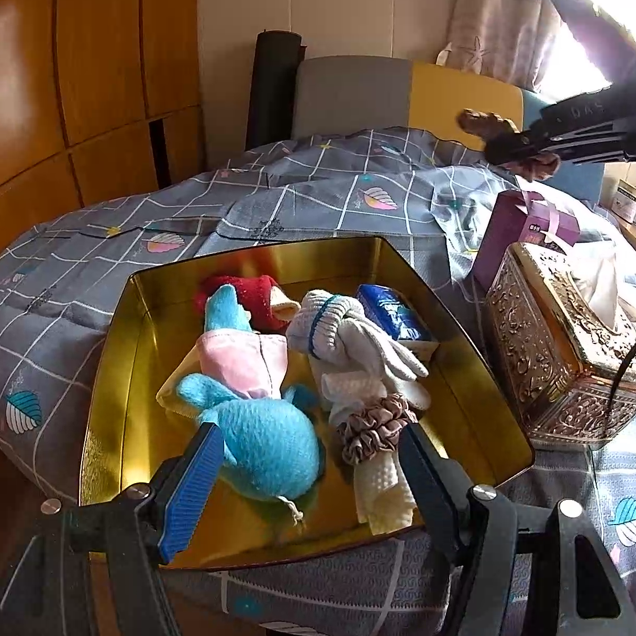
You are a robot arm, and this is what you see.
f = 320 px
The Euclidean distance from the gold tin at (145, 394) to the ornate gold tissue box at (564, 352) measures 32.7 centimeters.
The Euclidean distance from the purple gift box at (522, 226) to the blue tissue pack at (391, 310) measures 18.6 centimeters.
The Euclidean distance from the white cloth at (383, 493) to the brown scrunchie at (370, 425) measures 4.3 centimeters.
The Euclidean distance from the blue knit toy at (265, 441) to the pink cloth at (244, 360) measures 6.5 centimeters.
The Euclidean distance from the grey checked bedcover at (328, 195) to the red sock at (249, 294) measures 31.6 centimeters.
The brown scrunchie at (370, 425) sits 18.2 centimeters from the camera.
